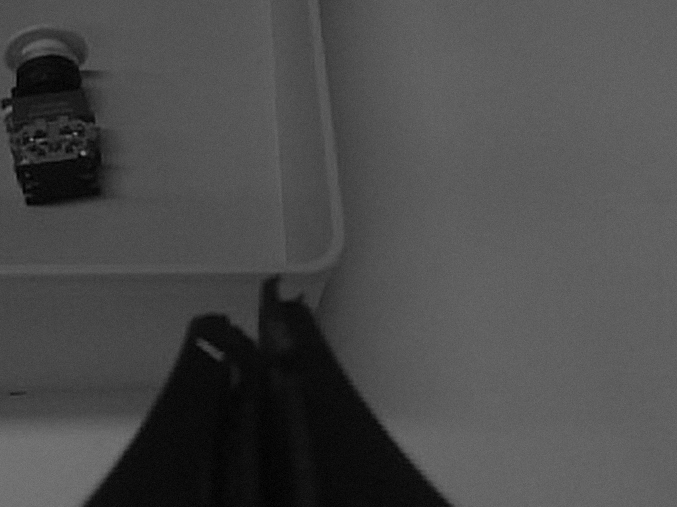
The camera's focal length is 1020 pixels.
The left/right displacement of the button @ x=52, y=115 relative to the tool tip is eight centimetres left.
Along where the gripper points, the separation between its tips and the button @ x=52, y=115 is thirty-one centimetres.
